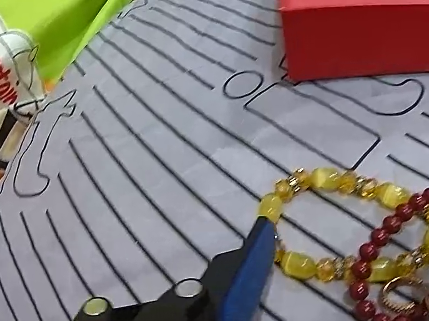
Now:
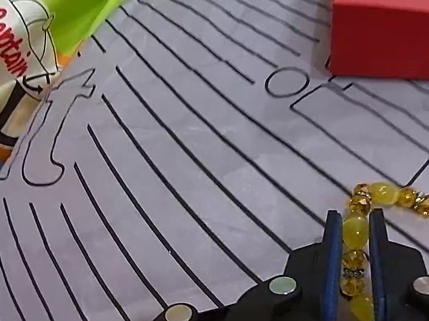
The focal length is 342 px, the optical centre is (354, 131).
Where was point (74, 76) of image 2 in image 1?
[58, 99]
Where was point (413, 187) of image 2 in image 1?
[357, 169]
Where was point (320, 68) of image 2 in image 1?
[275, 69]
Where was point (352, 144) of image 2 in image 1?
[300, 133]
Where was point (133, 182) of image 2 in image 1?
[106, 185]
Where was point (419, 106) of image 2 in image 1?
[368, 93]
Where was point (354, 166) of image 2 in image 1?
[301, 153]
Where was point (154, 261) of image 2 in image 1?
[123, 252]
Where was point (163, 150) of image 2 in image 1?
[132, 154]
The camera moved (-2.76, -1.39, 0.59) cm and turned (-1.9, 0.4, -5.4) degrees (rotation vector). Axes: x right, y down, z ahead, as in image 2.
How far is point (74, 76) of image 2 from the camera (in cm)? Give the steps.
Match in image 1: (58, 99)
Lens distortion: too large to triangulate
Depth ≈ 17.9 cm
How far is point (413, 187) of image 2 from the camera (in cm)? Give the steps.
Match in image 1: (357, 169)
Lens distortion: small
With the camera's turn undone = (357, 169) rotated by (1.9, -0.4, 5.4) degrees = (352, 158)
Disparity in x = 352 - 413 = -61 px
Pixels from centre = 352 - 354 = -2 px
Depth = (focal length · move right - pixels from centre · move ahead) / disparity = (342 · (-2.76) - (-2) · 0.59) / (-61) = (-943.92 - (-1.18)) / (-61) = -942.74 / (-61) = 15.5 cm
